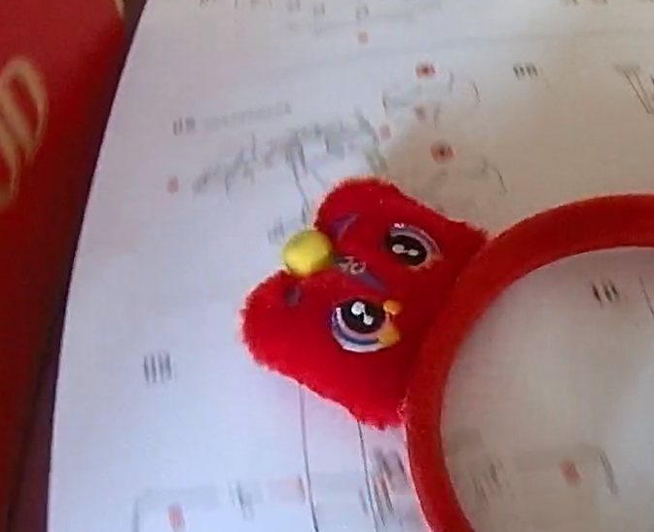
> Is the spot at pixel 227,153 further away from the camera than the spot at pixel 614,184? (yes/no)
yes
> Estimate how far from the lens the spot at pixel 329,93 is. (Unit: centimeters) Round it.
28
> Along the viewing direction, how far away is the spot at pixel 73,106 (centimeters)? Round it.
30
